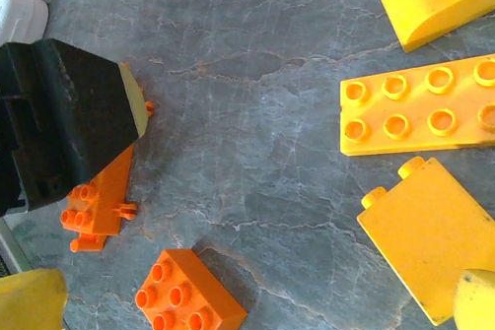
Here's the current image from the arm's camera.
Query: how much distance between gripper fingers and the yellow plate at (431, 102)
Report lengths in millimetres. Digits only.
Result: 95
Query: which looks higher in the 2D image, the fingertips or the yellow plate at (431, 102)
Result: the yellow plate at (431, 102)
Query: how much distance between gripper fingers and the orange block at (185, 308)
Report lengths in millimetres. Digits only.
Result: 95
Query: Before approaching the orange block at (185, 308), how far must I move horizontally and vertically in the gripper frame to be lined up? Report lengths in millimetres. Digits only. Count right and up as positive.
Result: (-34, -70)
